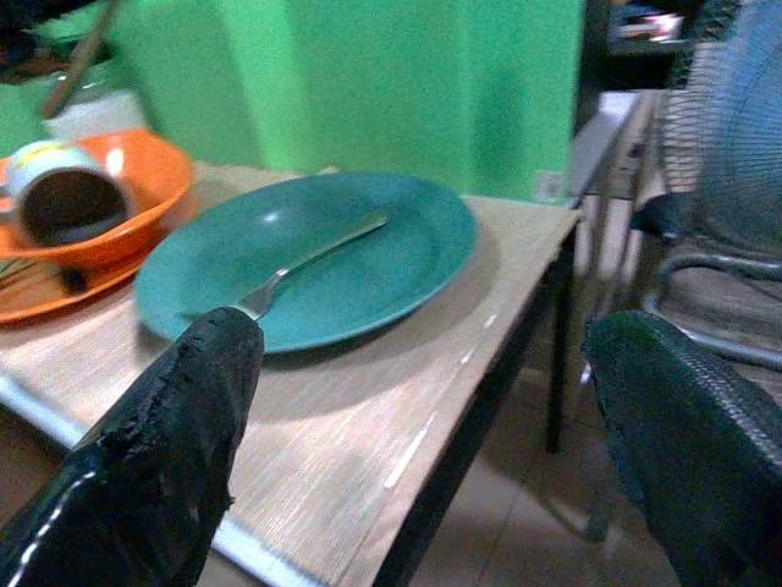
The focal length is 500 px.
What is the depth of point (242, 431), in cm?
9.1
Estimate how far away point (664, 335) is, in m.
0.08
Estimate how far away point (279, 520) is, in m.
0.21
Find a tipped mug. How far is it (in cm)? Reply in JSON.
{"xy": [58, 195], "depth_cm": 39.4}
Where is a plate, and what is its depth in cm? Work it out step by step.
Position in the image: (365, 263)
Endpoints: (136, 296), (477, 230)
Apparent size = √((477 − 136)² + (296 − 230)²) = 347 px
Real size ≈ 22.2 cm
Depth = focal length × real size ÷ apparent size = 500 × 22.2 ÷ 347 = 32.0 cm
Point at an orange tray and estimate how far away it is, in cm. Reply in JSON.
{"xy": [157, 173], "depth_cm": 45.5}
